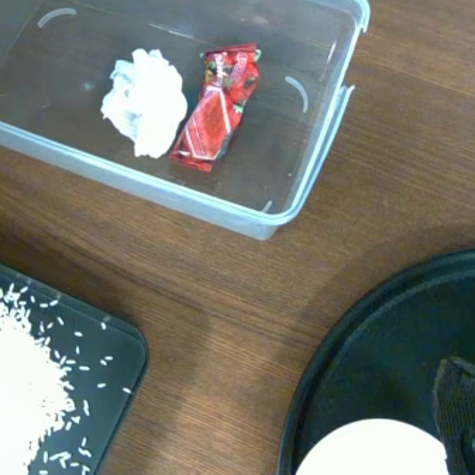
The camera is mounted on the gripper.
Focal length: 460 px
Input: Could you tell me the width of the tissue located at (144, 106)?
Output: 67 mm.
